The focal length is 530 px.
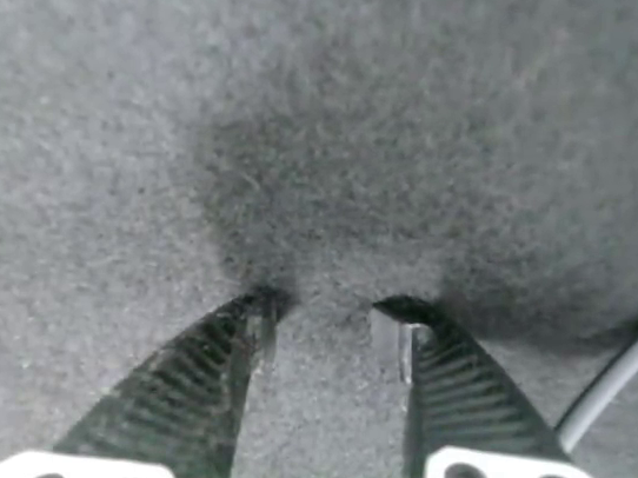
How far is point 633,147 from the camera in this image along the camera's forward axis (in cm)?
11.9

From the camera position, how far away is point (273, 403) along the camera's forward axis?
0.17 meters

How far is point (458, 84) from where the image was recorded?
4.50 inches

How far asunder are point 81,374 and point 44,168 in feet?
0.24

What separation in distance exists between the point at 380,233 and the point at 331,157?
0.02 meters

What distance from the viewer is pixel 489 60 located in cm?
11.1

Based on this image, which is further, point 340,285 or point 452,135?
point 340,285

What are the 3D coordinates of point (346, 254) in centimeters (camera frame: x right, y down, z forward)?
(0.7, 0.4, 14.0)

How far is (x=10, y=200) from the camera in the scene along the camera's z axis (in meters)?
0.14

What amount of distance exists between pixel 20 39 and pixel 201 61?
0.04 meters

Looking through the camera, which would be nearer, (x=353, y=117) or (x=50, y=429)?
(x=353, y=117)

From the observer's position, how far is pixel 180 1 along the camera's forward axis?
0.11m

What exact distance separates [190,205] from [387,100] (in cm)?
5.5

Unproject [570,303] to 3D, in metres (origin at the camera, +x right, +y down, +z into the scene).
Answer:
(0.066, 0.017, 0.143)

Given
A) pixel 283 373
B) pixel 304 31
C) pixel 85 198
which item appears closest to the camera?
pixel 304 31

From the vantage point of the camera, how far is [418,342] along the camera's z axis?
0.11 meters

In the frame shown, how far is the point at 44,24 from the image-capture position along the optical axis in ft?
0.37

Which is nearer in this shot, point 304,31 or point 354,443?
point 304,31

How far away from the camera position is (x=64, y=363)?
0.17 metres

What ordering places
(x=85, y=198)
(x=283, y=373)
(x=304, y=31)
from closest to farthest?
(x=304, y=31) < (x=85, y=198) < (x=283, y=373)

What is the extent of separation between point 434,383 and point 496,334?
0.196ft

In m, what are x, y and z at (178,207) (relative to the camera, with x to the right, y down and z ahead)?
(-0.036, -0.008, 0.135)

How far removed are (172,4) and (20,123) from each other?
48mm
